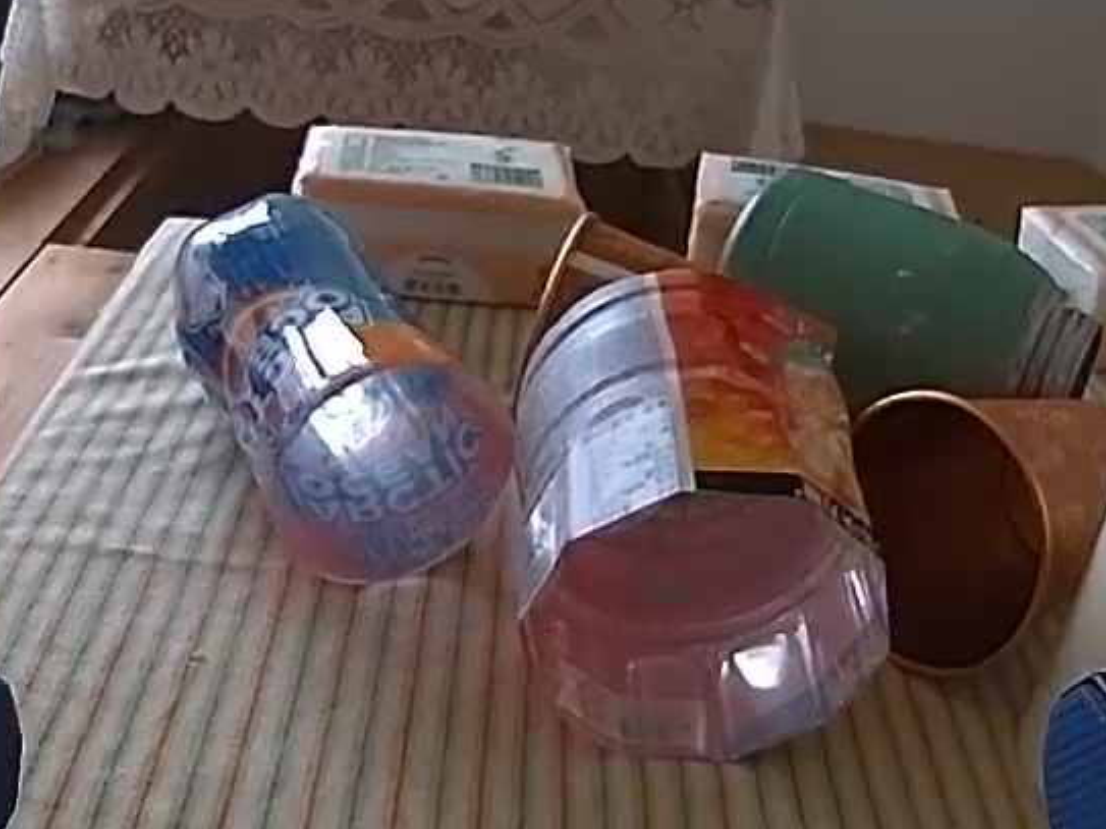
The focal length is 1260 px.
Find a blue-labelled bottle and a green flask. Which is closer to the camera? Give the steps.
Blue-labelled bottle: pixel (343, 396), depth ~ 31.3 cm
Green flask: pixel (905, 282), depth ~ 39.9 cm
Comparison: 31.3 < 39.9
Closer to the camera: blue-labelled bottle
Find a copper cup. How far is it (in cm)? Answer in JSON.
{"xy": [976, 520], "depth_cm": 31.8}
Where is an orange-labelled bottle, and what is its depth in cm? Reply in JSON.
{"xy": [689, 520], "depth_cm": 25.5}
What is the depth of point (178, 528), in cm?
34.3
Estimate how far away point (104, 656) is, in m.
0.29
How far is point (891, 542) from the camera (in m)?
0.34
